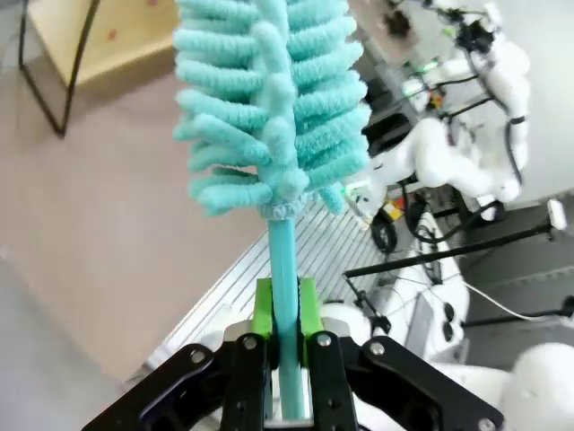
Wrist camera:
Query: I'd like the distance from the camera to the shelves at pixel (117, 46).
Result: ~41.0 cm
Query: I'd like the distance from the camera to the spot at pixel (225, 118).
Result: ~9.6 cm
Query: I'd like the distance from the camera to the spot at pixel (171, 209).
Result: ~59.1 cm
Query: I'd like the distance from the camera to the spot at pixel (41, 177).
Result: ~43.7 cm
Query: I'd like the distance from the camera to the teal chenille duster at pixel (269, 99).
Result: ~9.6 cm
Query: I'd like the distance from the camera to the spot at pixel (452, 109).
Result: ~234.9 cm
